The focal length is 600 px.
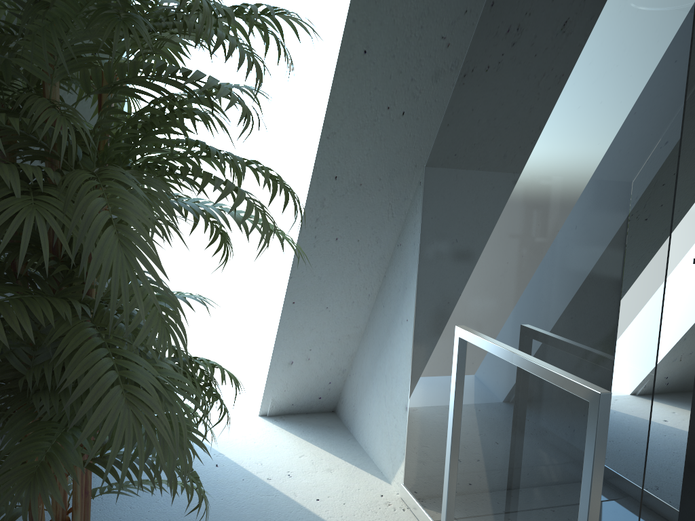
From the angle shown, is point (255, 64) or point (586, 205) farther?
point (586, 205)

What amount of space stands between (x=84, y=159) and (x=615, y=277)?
3.84 ft

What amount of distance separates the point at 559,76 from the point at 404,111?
27.3 inches

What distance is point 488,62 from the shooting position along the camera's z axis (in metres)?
1.91

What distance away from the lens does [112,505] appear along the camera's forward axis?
232cm

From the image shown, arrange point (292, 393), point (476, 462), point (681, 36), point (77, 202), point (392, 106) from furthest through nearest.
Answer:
point (292, 393) > point (392, 106) > point (476, 462) > point (681, 36) > point (77, 202)

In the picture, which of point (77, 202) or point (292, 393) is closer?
point (77, 202)

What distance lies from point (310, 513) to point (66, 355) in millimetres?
1670

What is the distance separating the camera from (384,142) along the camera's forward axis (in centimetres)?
224

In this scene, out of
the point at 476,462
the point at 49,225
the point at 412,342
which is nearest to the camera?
the point at 49,225

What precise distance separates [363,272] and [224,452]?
1.09m

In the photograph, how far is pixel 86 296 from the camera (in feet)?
3.89

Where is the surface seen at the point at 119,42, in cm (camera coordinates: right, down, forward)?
(-47, -45, 124)

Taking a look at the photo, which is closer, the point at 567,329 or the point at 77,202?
the point at 77,202

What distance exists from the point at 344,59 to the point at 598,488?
145cm

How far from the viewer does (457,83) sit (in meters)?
2.10

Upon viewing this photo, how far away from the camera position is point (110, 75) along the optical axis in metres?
1.11

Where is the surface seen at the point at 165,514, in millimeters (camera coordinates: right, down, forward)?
(-689, 961, 2275)

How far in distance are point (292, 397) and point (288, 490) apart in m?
0.79

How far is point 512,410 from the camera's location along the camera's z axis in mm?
1740

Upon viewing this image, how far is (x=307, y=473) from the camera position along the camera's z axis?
268cm

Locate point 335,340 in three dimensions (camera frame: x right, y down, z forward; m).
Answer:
(-0.06, 0.40, 3.00)

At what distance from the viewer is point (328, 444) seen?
301 centimetres
